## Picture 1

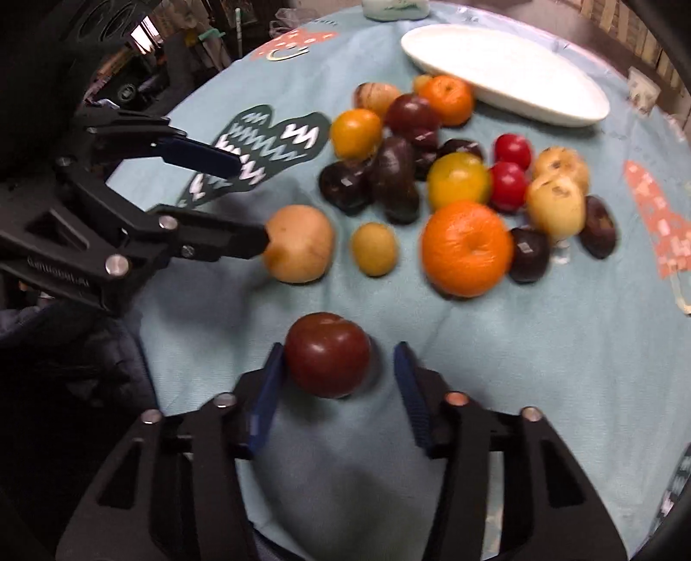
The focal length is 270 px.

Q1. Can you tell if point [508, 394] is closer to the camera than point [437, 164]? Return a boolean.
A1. True

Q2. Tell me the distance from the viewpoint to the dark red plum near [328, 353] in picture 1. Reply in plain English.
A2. I'd say 10.2 cm.

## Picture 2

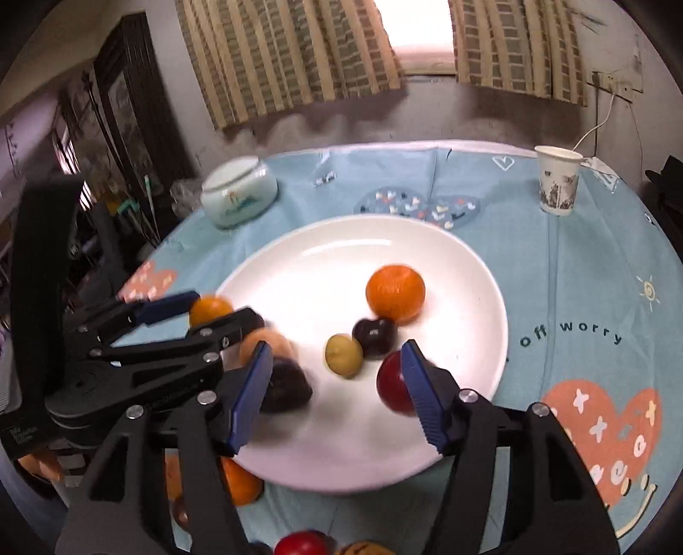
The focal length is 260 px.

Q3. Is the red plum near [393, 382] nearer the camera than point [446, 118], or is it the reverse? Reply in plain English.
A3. That would be the red plum near [393, 382].

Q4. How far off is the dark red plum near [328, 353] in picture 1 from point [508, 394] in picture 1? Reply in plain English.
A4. It comes to 9.5 cm.

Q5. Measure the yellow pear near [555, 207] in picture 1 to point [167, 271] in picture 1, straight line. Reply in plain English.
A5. Roughly 26.0 cm in a straight line.

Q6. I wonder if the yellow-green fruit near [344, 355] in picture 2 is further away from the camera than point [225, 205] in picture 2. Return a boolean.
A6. False

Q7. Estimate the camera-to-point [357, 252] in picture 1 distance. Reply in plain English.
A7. Maybe 13.6 cm.

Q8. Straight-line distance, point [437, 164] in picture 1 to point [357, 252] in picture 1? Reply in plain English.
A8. I get 6.7 cm.

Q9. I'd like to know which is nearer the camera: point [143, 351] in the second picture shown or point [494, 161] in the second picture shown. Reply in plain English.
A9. I'd say point [143, 351] in the second picture shown.

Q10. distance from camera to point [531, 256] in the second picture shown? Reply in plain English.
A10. Maybe 21.8 cm.

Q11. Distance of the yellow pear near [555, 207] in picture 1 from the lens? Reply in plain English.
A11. The camera is 10.6 cm from the yellow pear near [555, 207] in picture 1.

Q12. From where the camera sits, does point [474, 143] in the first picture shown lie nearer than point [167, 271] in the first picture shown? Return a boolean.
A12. True

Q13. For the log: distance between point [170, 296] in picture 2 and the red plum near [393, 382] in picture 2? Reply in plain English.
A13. Around 16.7 cm.

